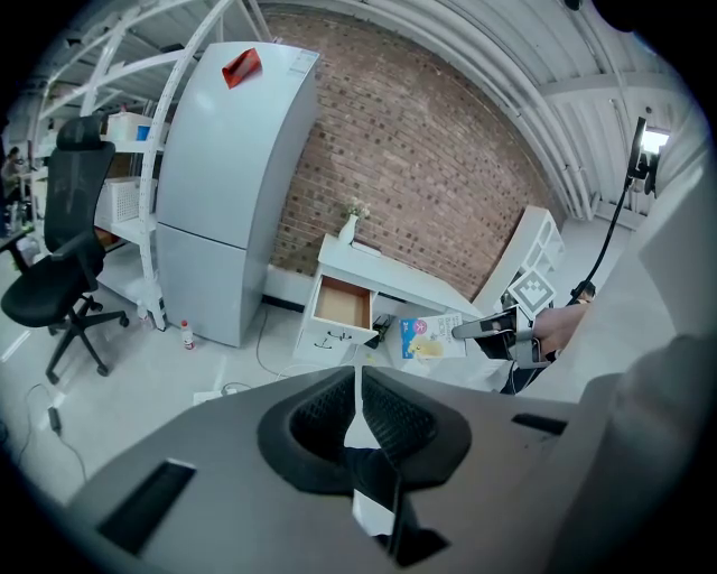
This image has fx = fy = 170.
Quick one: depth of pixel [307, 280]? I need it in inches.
57.2
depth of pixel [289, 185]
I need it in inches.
41.0
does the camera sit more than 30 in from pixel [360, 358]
Yes.
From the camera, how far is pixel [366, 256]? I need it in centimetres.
118.4
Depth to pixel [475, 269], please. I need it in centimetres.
175.7
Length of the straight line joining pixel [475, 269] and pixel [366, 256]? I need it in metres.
1.423
